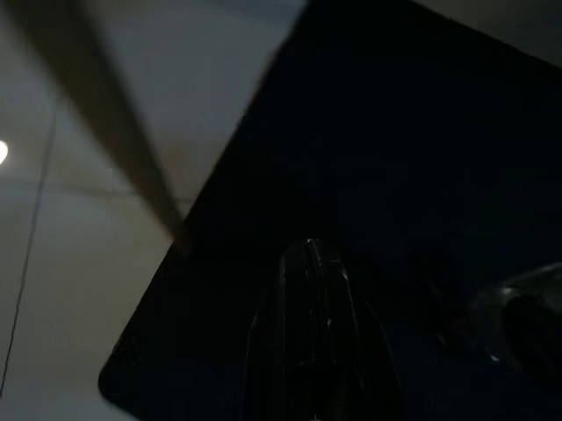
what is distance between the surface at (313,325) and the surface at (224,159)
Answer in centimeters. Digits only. 65.4
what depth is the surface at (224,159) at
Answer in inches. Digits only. 27.7
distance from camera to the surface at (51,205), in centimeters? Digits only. 69.6
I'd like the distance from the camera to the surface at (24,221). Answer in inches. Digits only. 27.2
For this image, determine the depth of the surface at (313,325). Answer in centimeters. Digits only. 7.4
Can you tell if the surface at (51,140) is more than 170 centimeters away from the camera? No
